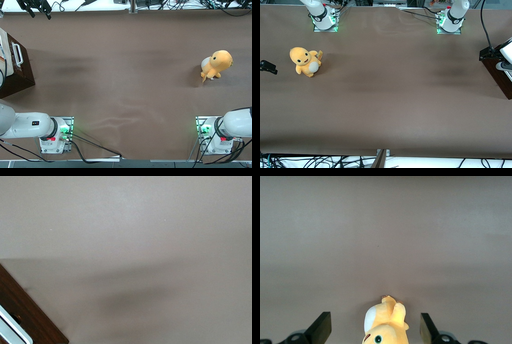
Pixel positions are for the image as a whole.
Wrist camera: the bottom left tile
Q1. From fingertips to the handle seen at (x=5, y=324), what's the distance (cm)? Digits only.
A1. 40.2

